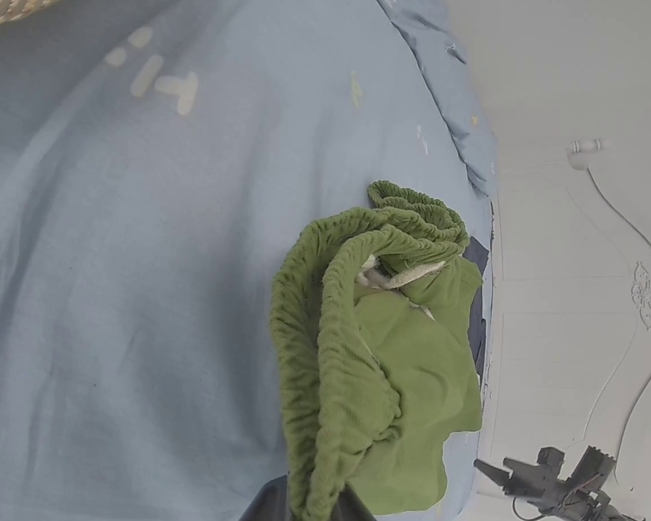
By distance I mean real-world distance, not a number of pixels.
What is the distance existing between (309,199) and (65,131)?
147 mm

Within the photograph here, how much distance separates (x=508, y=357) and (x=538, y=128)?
1160 millimetres

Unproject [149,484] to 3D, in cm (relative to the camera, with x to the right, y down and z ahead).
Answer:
(-7.7, 9.3, 8.9)

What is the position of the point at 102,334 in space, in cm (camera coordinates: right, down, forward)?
(-8.5, 2.4, 9.2)

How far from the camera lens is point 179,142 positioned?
0.130 metres

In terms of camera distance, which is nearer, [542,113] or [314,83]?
[314,83]

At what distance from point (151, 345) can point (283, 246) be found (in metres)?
0.095

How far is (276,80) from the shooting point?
0.637 feet

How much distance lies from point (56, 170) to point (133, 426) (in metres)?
0.105

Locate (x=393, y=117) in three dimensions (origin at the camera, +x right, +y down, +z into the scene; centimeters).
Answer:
(8.8, -18.6, 37.2)

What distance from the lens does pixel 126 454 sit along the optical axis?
8.6cm

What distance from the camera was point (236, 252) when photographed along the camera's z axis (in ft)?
0.492

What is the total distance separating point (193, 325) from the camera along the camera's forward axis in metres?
0.124

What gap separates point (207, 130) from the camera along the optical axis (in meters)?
0.144

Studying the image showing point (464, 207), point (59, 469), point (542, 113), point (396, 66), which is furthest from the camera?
point (542, 113)

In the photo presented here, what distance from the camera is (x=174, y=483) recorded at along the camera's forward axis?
9.8 centimetres

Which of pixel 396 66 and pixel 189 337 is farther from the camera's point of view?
pixel 396 66

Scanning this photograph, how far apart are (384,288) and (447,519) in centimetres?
71.4

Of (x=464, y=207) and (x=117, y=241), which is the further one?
(x=464, y=207)

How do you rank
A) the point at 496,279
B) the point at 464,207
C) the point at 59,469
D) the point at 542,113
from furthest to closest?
the point at 542,113
the point at 496,279
the point at 464,207
the point at 59,469

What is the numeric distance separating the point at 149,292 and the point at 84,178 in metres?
0.053

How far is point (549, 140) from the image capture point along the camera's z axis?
1.197 metres

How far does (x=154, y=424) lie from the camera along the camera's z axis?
0.099m
